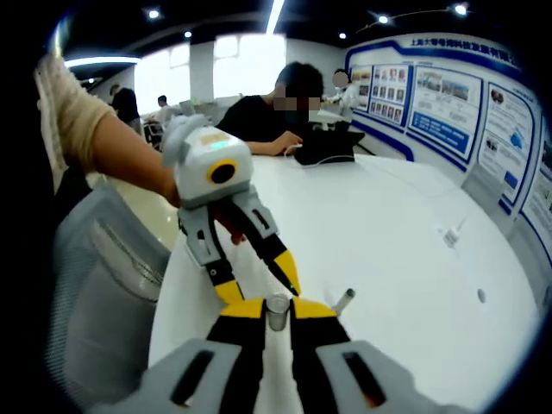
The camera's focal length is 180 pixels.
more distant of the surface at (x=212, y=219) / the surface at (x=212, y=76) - The surface at (x=212, y=76)
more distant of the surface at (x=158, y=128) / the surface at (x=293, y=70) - The surface at (x=158, y=128)
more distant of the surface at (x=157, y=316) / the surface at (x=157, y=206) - The surface at (x=157, y=206)
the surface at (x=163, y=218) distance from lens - 155 centimetres
